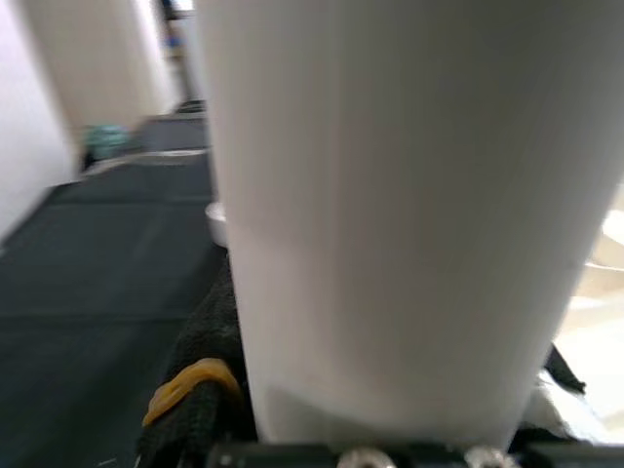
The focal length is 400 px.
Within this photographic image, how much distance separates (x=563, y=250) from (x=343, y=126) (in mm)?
35

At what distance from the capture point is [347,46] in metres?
0.04

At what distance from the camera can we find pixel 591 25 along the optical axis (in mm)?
40

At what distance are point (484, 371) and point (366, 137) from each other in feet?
0.14

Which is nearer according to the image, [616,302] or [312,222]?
[312,222]

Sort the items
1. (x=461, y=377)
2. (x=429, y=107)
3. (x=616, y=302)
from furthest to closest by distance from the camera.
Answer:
(x=616, y=302)
(x=461, y=377)
(x=429, y=107)

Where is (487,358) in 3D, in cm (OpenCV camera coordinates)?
(2.7, 2.0, 6.1)

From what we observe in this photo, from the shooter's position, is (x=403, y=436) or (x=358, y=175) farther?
(x=403, y=436)

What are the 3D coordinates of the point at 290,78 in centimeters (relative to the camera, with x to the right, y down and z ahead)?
(-0.3, -1.7, 4.4)

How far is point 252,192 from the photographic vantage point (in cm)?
5.4

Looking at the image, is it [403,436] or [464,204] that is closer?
[464,204]

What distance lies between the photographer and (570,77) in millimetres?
42

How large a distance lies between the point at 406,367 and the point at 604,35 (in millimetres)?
49

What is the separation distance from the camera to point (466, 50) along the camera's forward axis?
4.0 centimetres

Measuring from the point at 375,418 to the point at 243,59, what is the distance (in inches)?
2.32

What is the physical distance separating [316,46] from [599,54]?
1.17 inches

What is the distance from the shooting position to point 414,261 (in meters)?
0.05

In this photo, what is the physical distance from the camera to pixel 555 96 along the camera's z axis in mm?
42

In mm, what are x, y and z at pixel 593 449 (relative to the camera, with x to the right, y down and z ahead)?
(44, 34, 61)

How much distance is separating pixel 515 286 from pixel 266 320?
38mm

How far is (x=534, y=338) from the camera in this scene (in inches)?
2.47

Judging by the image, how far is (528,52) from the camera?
4.0cm

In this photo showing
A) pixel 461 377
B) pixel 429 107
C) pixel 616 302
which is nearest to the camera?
pixel 429 107
